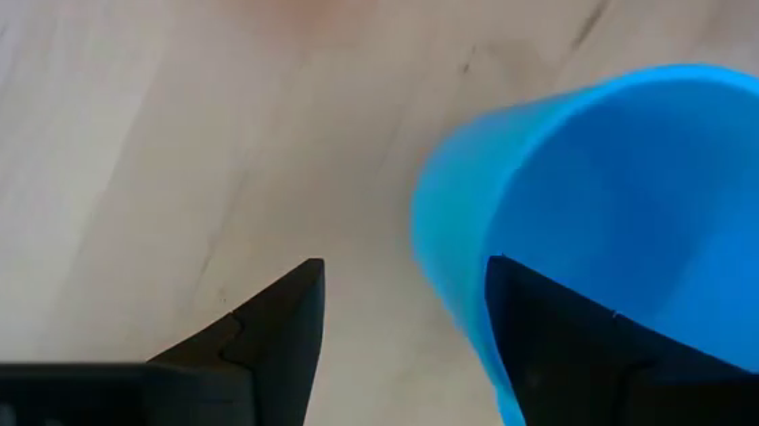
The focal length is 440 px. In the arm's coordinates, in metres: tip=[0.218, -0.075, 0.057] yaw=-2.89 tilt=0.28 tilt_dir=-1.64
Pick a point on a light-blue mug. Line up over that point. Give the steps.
Light-blue mug: pixel (572, 202)
Spot straight below the gripper: (365, 233)
Gap right in the image ≈ 0.083 m
Gap up in the image ≈ 0.013 m
Image right, in the arm's axes = (cos(yaw), sin(yaw)) = (cos(-2.89), sin(-2.89)) = (-0.969, -0.249)
Image up, in the arm's axes = (-sin(yaw), cos(yaw)) = (0.249, -0.969)
Move = gap right * image right + gap up * image up = 0.083 * (-0.969, -0.249) + 0.013 * (0.249, -0.969) = (-0.077, -0.033) m
New position = tip + move = (0.218, -0.075) + (-0.077, -0.033) = (0.141, -0.108) m
Length of the move = sqrt((-0.077)^2 + (-0.033)^2) = 0.084 m
Lined up before the move (within 0.02 m)? 0.084 >= 0.02, so no
